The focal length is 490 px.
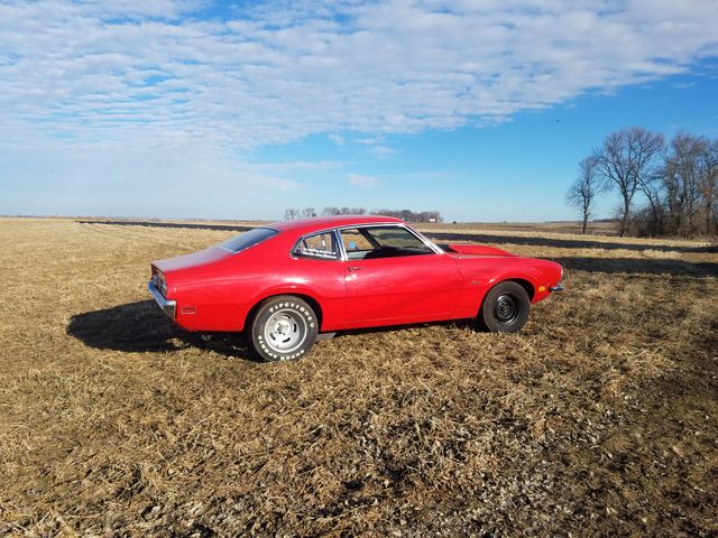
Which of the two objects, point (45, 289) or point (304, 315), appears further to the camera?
point (45, 289)

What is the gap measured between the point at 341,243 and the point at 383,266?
500mm

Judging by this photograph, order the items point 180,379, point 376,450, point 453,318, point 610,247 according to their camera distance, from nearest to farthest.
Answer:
point 376,450, point 180,379, point 453,318, point 610,247

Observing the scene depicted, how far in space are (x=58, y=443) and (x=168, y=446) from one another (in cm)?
78

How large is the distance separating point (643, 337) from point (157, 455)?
521 centimetres

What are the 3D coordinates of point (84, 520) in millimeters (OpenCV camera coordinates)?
(-1424, 1307, 2518)

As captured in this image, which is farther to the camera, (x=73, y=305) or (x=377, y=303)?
(x=73, y=305)

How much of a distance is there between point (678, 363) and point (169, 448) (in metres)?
4.62

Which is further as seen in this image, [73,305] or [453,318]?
[73,305]

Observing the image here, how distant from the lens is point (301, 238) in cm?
503

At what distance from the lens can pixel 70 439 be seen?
339 centimetres

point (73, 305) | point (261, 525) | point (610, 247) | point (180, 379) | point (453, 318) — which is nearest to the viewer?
point (261, 525)

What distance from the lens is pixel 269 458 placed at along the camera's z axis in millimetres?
3074

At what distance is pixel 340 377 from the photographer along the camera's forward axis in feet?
14.6

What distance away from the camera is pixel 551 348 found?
17.1ft

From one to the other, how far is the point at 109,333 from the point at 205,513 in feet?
14.2

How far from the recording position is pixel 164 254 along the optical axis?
1507 cm

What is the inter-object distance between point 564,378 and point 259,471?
2.82 metres

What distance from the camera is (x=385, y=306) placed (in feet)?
16.9

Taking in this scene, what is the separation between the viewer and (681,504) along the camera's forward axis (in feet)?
8.42

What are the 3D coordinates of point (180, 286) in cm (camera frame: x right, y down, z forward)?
(-165, 16, 448)

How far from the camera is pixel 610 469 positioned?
2916mm

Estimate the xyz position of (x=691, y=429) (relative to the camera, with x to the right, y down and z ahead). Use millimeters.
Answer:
(2324, 1125, 3389)
